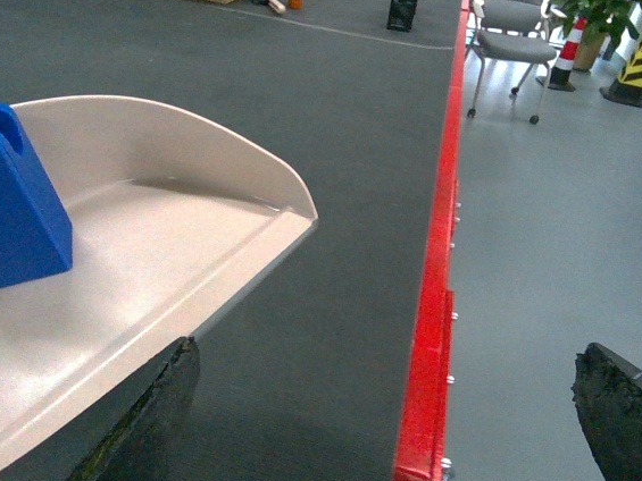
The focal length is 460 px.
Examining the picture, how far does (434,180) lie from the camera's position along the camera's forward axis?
0.731m

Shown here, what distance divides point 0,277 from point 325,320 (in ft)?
0.971

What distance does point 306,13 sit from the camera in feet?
4.840

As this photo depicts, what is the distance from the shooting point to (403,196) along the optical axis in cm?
68.5

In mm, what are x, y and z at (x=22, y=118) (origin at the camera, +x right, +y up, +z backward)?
(-174, 71, -273)

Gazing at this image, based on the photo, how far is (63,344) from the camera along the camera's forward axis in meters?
0.228

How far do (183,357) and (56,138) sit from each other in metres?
0.253

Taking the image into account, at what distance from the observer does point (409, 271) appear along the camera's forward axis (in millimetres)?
549

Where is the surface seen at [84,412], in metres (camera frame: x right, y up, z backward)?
(-0.038, -0.028, -0.075)

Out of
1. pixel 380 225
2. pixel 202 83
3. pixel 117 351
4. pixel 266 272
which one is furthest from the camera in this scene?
pixel 202 83

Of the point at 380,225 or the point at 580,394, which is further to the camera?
the point at 380,225

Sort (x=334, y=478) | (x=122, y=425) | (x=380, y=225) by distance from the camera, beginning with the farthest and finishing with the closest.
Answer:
(x=380, y=225) > (x=334, y=478) > (x=122, y=425)

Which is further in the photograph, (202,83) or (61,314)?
(202,83)

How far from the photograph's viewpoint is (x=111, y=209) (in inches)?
11.91

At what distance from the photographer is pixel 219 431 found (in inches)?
14.75

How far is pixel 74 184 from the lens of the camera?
30.3 centimetres

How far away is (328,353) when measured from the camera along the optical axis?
0.443m

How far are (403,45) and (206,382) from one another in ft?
3.855

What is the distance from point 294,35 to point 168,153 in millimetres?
1079

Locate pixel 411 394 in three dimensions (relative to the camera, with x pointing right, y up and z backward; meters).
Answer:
(0.084, -0.142, -0.413)

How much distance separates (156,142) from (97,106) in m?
0.040

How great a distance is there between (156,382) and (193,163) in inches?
9.94

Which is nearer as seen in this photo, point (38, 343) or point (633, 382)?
point (633, 382)
